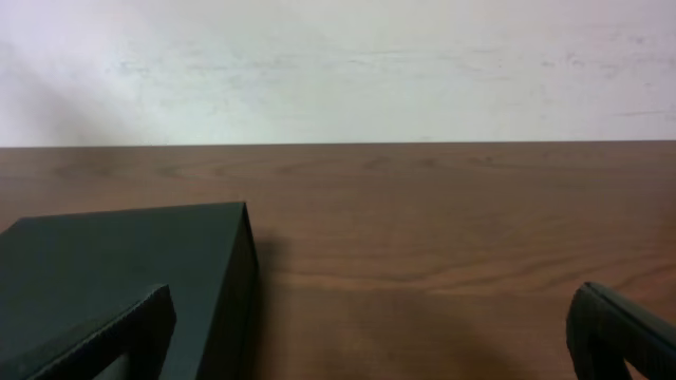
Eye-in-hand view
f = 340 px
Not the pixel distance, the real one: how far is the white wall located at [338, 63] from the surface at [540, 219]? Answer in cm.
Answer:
about 36.5cm
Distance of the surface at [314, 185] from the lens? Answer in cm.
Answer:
about 49.4cm
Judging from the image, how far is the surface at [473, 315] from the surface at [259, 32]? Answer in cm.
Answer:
about 49.0cm
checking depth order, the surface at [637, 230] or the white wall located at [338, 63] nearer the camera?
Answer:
the surface at [637, 230]
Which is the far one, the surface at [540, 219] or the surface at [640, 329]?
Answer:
the surface at [540, 219]
